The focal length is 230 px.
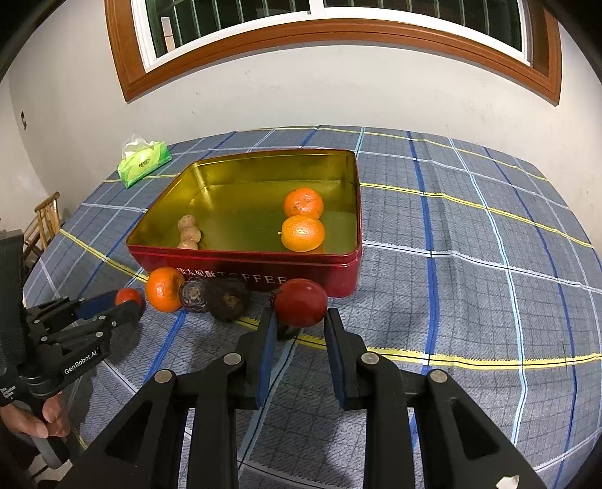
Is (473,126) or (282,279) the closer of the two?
(282,279)

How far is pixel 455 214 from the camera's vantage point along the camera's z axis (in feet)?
0.786

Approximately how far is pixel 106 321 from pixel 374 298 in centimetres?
22.7

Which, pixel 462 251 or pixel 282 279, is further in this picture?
pixel 462 251

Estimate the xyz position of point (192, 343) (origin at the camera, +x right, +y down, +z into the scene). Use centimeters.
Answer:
(-9.2, 7.5, 17.1)

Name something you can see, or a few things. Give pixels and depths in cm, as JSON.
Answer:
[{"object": "dark red fruit", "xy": [300, 307], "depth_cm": 11.2}, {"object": "red tin", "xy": [245, 265], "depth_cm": 17.4}]

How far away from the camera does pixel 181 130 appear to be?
26.54 inches

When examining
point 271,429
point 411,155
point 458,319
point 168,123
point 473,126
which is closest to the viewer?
point 271,429

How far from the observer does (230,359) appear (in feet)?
0.250

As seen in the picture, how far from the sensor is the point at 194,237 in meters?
0.237

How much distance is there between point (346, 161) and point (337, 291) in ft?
0.568

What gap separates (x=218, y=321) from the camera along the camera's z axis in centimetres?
18.3

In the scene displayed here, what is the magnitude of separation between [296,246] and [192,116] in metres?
0.730

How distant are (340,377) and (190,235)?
0.220 metres

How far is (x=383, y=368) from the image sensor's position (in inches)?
2.76

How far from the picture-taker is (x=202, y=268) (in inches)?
7.43

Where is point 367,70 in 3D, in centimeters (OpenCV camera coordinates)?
(17.2, -47.4, 43.5)

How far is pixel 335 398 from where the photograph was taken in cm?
13.5
